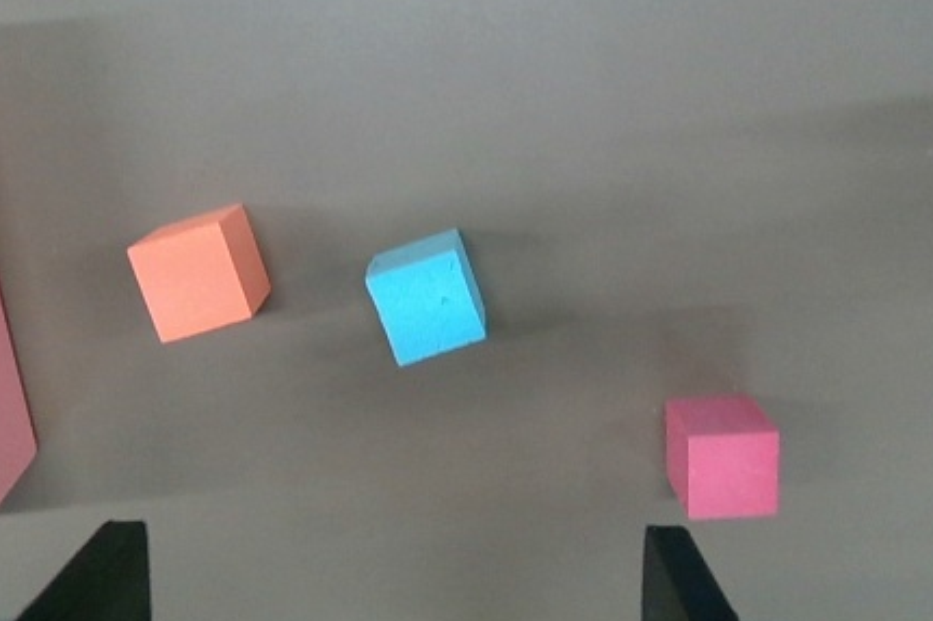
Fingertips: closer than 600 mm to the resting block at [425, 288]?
Yep.

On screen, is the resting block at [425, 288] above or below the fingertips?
Above.

